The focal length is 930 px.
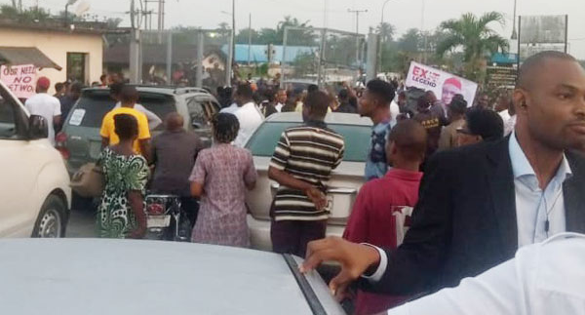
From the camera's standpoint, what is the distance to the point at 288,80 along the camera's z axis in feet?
81.4

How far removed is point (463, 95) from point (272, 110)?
3518mm

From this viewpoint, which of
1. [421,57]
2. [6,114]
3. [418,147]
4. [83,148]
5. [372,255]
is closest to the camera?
[372,255]

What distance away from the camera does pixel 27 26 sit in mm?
31282

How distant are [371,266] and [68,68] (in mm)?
32358

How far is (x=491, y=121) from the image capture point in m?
6.34

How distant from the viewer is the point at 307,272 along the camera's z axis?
261 cm

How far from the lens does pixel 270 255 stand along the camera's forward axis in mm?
2796

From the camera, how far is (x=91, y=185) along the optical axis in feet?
23.3

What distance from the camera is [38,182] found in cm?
784

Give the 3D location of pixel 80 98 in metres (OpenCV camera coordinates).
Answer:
(-2.63, -0.74, 11.56)

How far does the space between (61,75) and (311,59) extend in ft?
44.7

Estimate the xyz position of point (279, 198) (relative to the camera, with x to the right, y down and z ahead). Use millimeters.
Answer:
(-90, 281, 6410)

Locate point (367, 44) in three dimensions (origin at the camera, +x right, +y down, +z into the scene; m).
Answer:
(1.82, -2.76, 22.78)

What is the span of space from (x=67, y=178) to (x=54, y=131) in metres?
4.41

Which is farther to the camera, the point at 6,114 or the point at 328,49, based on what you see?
the point at 328,49

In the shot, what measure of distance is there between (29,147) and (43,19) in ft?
103

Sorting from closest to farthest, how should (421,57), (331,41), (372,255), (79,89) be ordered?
1. (372,255)
2. (79,89)
3. (331,41)
4. (421,57)

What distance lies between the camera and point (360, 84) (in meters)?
32.2

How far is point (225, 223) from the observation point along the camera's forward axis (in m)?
6.82

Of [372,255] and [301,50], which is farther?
[301,50]

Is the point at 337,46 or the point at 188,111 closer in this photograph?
the point at 188,111

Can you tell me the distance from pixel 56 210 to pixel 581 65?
243 inches
